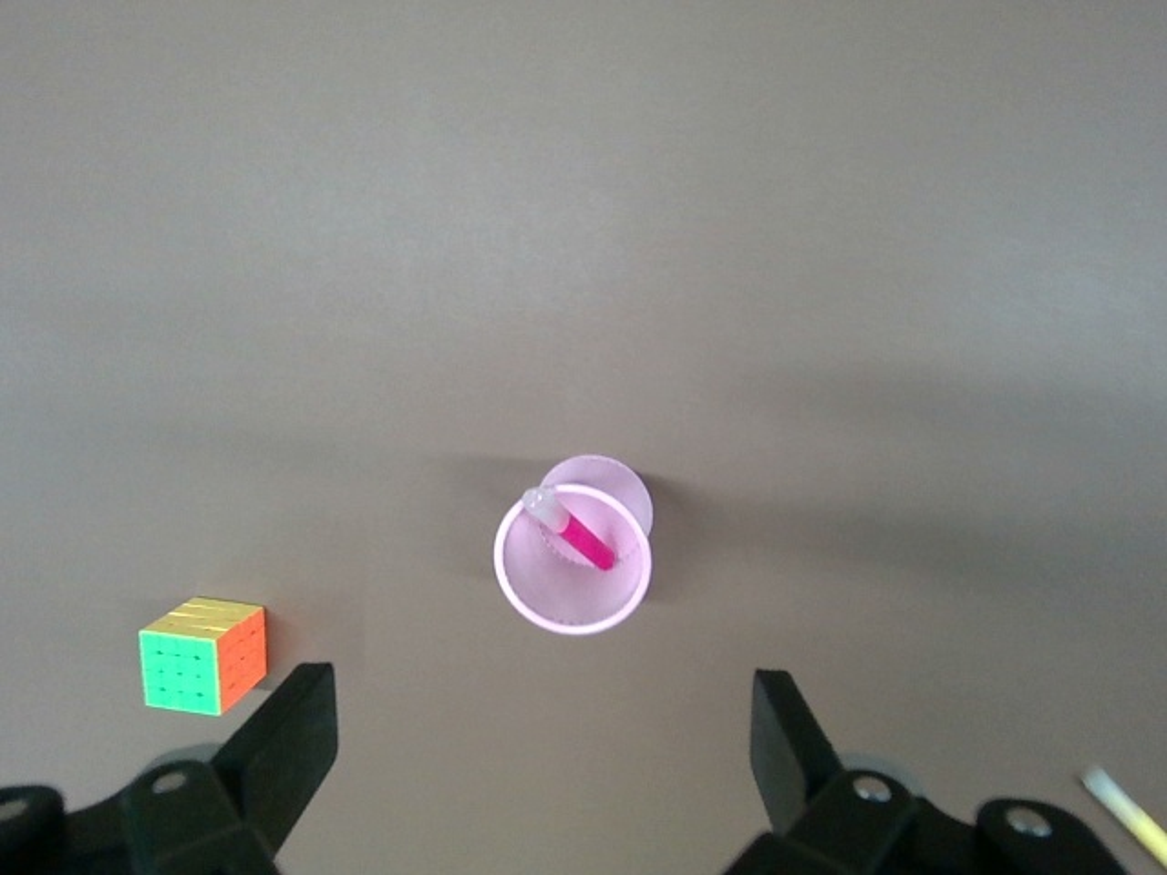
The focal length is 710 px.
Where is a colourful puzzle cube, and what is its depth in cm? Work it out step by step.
Location: (203, 655)
Edge pixels: (203, 598), (203, 713)
Span in the image = 713 - 598 = 115 px
Physical span ≈ 8.6 cm
Distance from the camera = focal length · physical span / span in the image = 710 · 8.6 / 115 = 53.1 cm
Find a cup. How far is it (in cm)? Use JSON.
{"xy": [620, 591], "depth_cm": 43.5}
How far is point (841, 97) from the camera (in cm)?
42.4
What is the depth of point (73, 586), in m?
0.567
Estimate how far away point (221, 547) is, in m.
0.542
